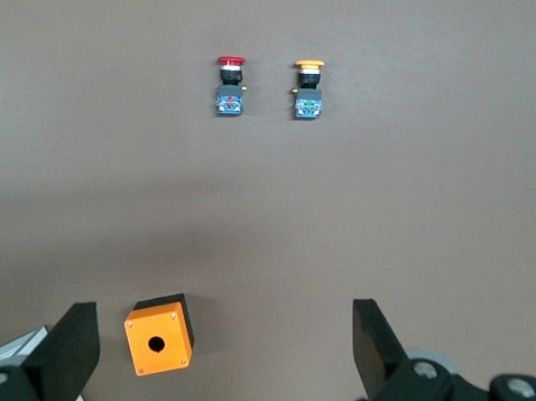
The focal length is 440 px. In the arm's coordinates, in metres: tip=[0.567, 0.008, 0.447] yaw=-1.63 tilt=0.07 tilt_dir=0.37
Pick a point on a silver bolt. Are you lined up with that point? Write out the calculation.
Silver bolt: pixel (518, 386)
Going straight down, the gripper lands at: (252, 175)
Gap right in the picture ≈ 0.070 m
Gap up in the picture ≈ 0.010 m (measured in the arm's xy plane; from this camera angle, the point appears below the landing spot)
Picture right, in the arm's axes = (cos(yaw), sin(yaw)) = (cos(-1.63), sin(-1.63)) = (-0.059, -0.998)
Picture up, in the arm's axes = (-sin(yaw), cos(yaw)) = (0.998, -0.059)
Move = gap right * picture right + gap up * picture up = 0.070 * (-0.059, -0.998) + 0.010 * (0.998, -0.059) = (0.006, -0.070) m
Goal = tip + move = (0.567, 0.008) + (0.006, -0.070) = (0.573, -0.062) m
Length of the move = sqrt(0.006^2 + (-0.070)^2) = 0.070 m
Lined up (within 0.02 m)? 0.070 >= 0.02, so no
